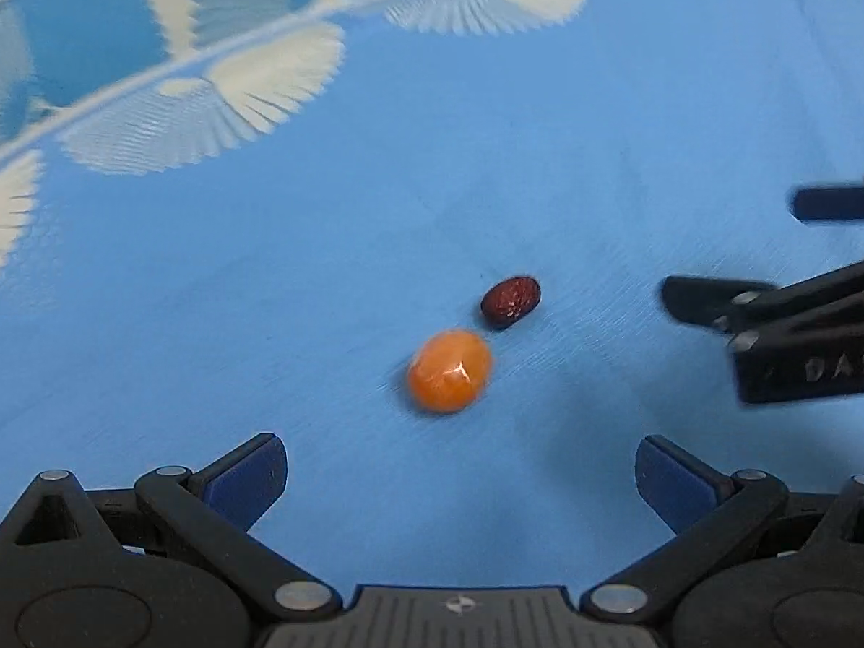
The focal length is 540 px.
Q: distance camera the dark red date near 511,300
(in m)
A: ~0.262 metres
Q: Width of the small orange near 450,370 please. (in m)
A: ~0.042 metres
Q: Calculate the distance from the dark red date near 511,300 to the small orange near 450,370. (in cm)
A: ~5.3 centimetres
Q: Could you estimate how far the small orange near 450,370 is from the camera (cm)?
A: ~22.9 centimetres
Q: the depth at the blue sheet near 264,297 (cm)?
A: ~28.1 centimetres
